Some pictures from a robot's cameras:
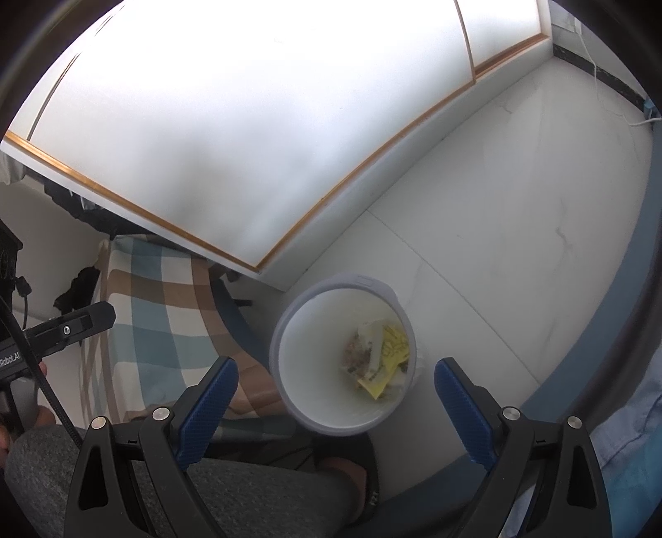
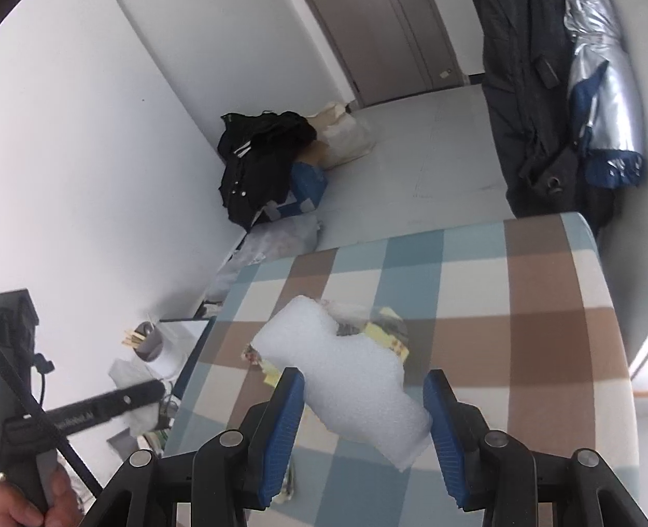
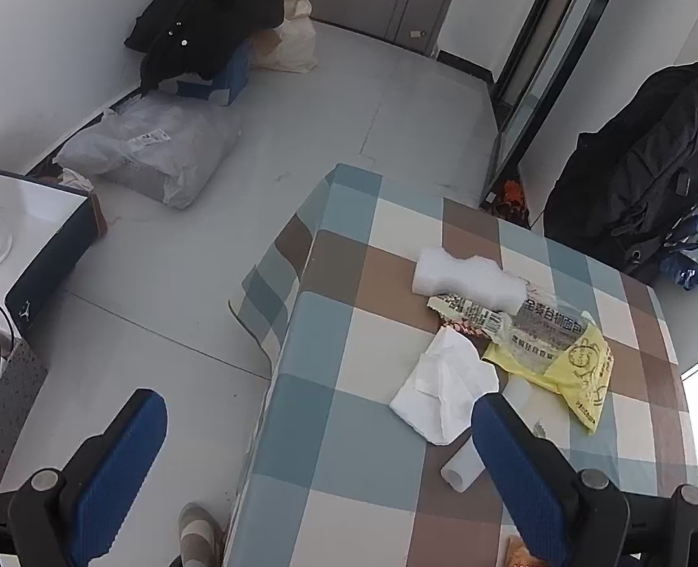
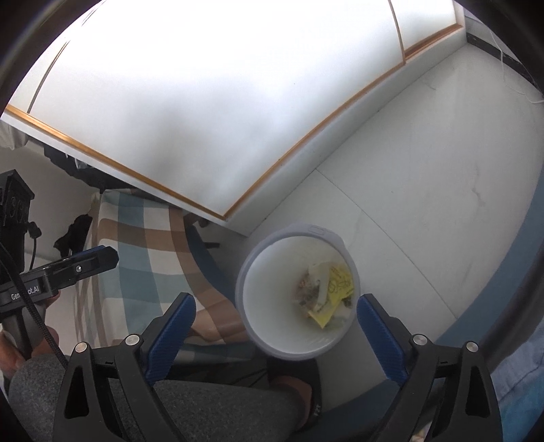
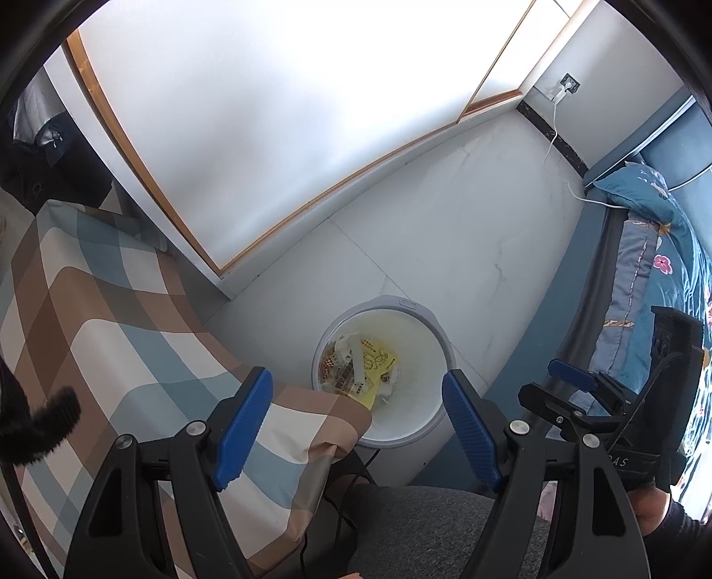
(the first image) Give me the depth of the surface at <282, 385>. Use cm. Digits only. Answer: 32.4
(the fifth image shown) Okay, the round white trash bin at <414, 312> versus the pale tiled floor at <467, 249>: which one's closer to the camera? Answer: round white trash bin
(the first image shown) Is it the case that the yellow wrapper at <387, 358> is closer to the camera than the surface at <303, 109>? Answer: no
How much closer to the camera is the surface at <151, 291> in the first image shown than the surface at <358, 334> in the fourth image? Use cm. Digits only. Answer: 8.3
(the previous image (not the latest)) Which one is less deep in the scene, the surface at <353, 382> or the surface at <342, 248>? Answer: surface at <342, 248>
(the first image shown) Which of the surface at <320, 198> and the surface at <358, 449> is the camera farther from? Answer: surface at <320, 198>
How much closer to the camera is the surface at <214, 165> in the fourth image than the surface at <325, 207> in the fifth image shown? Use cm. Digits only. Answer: 14.2
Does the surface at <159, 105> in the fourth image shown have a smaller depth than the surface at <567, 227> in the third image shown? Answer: yes
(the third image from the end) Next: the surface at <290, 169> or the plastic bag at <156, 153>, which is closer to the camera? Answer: plastic bag at <156, 153>
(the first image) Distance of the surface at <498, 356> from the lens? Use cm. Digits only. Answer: 39.2
